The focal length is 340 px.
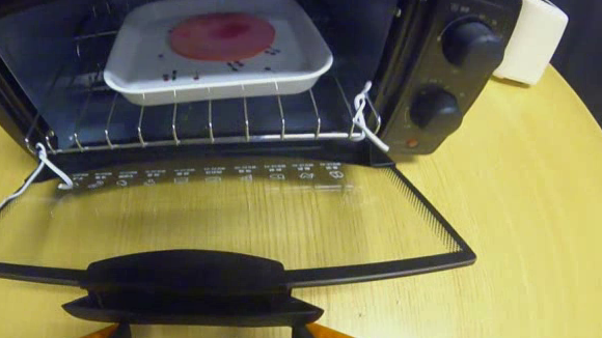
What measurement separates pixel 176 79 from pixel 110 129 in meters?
0.07

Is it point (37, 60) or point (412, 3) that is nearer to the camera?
point (412, 3)

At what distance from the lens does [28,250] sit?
7.58 inches

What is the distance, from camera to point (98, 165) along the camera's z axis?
0.24 meters

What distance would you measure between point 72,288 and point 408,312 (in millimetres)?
237

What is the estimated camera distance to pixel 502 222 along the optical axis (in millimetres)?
267

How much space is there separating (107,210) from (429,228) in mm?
251

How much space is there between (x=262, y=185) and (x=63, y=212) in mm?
162

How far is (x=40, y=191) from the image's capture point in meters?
0.23

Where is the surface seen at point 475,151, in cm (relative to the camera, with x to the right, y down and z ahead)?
(18.2, -2.3, 31.7)

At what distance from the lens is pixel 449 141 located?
1.049ft

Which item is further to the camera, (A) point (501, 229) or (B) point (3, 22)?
(A) point (501, 229)

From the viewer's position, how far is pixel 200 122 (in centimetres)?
22.8

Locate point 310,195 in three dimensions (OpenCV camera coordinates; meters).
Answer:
(0.008, 0.023, 0.259)

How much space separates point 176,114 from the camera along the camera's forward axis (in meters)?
0.23

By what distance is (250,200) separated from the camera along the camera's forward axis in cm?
24.9

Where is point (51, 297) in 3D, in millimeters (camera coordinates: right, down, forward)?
(-171, 105, 176)

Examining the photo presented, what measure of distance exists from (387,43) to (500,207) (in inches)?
7.84

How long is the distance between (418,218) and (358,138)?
0.09 m

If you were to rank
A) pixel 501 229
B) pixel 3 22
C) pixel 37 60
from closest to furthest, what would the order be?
pixel 3 22, pixel 37 60, pixel 501 229

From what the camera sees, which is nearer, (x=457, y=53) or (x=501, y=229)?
(x=457, y=53)

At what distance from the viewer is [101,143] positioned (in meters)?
0.21

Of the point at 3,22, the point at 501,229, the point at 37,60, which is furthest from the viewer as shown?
the point at 501,229
